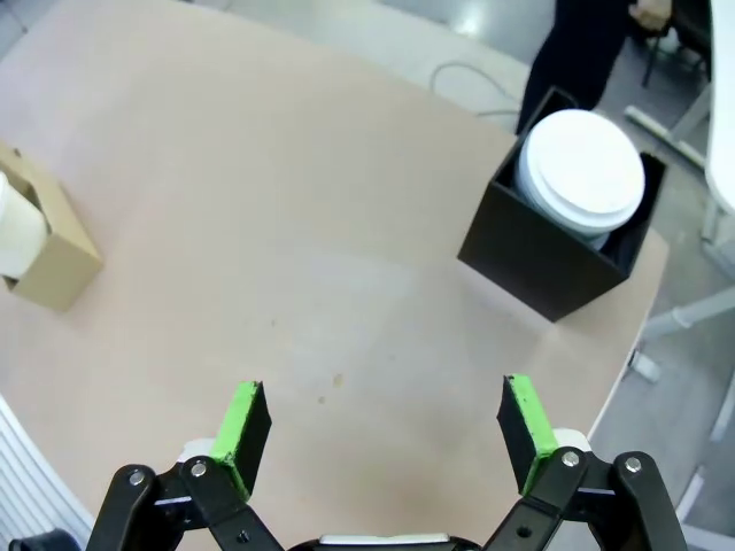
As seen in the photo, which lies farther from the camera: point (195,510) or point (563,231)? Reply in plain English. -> The farther one is point (563,231).
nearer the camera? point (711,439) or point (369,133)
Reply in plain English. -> Point (369,133) is closer.
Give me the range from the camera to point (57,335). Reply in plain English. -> Roughly 0.381 meters.
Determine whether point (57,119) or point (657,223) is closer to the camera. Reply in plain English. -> Pretty sure it's point (57,119).
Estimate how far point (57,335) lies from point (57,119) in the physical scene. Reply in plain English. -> My estimate is 0.347 meters.
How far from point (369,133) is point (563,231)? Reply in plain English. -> About 0.258 meters, straight-line.
